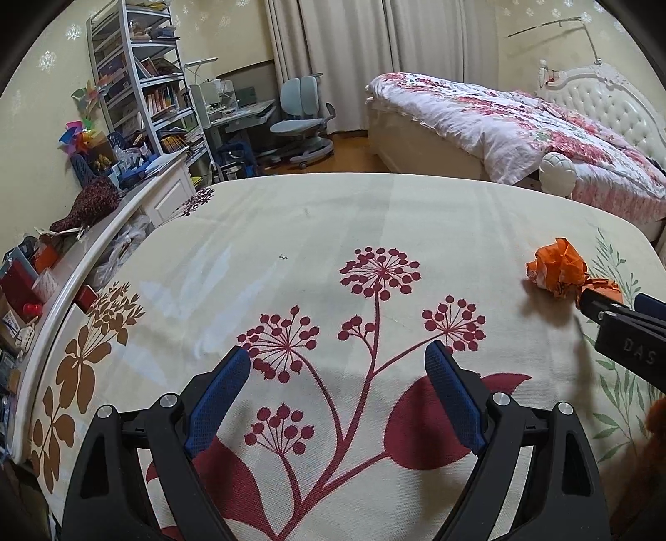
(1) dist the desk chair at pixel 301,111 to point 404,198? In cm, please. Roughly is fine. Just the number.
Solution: 224
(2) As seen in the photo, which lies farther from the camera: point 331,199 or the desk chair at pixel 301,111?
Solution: desk chair at pixel 301,111
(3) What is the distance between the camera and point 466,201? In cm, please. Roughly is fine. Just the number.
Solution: 23
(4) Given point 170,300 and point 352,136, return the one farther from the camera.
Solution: point 352,136
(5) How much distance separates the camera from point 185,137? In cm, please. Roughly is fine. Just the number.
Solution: 118
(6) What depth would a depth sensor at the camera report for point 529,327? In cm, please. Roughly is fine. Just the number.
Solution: 13
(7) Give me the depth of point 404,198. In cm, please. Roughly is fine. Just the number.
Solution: 25
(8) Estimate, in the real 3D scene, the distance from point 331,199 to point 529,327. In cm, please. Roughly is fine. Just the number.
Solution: 22
